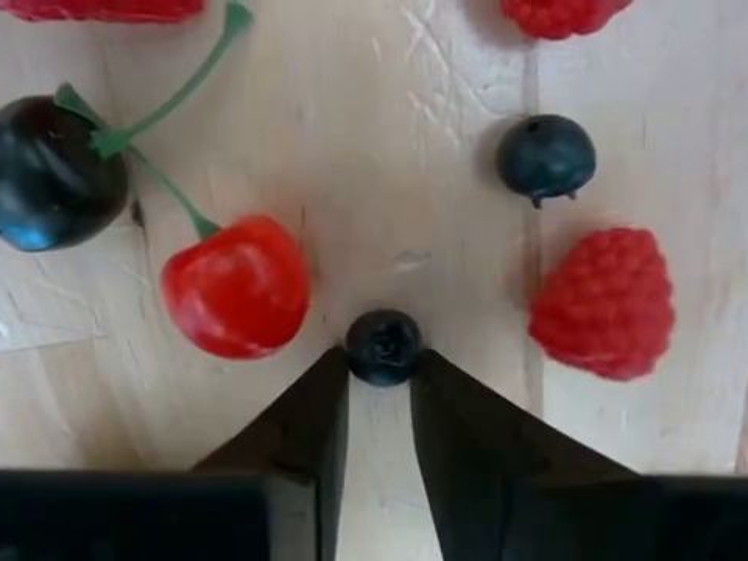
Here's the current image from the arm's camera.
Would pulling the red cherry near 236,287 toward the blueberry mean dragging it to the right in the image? yes
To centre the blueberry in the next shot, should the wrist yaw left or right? right
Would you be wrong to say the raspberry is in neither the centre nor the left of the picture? no
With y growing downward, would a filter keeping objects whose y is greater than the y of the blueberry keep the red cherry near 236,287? yes
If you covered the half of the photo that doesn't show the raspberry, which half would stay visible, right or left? right
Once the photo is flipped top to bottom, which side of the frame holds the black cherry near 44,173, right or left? left
